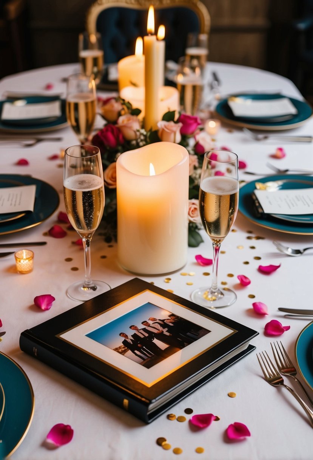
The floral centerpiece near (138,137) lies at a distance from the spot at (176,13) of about 1.6 m.
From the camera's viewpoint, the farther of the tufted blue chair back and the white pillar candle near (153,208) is the tufted blue chair back.
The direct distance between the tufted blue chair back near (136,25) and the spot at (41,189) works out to 1.6 m.
